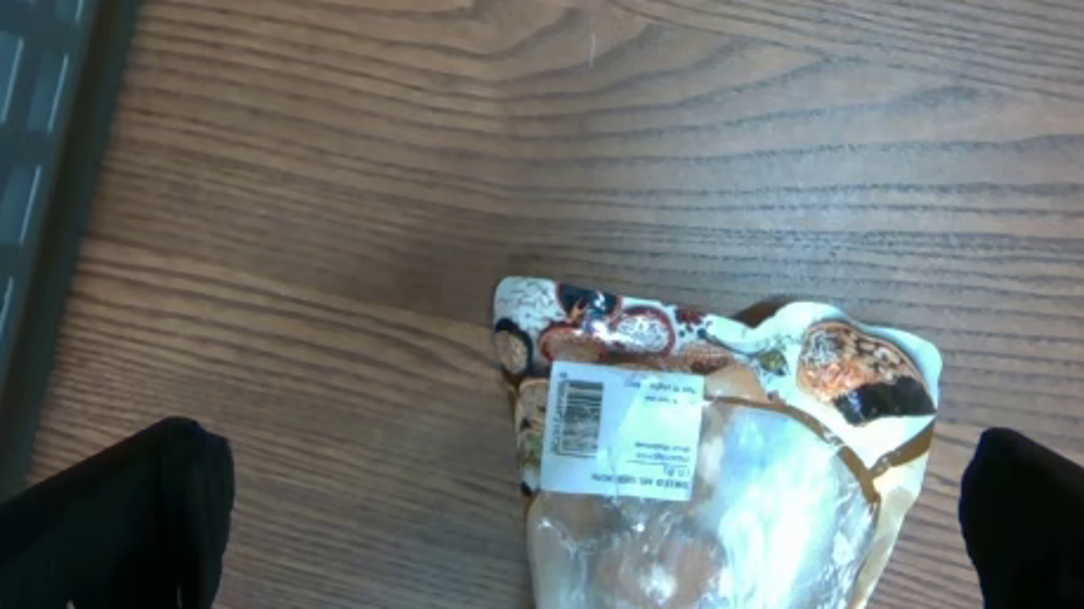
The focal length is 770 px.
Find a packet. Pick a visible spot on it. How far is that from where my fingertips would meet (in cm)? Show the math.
Where the fingertips would meet: at (581, 466), depth ≈ 9.5 cm
Packet: at (721, 437), depth ≈ 24.8 cm
Forward = object depth − fingertip depth = 24.8 − 9.5 = 15.3 cm
Right of the fingertips ≈ 4.4 cm
Down from the fingertips ≈ 4.5 cm
Total distance = √(forward² + right² + down²) = √(15.3² + 4.4² + 4.5²) = 16.5 cm
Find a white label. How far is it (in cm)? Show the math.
Pixel: (622, 414)
Opposite edges: (547, 425), (698, 440)
Size in pixels = √((698 − 547)² + (440 − 425)²) = 152 px
Actual size ≈ 4.8 cm
Depth = focal length × actual size / size in pixels = 770 × 4.8 / 152 = 24.3 cm
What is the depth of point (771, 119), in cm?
28.0
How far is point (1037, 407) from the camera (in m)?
0.268
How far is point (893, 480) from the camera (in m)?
0.249
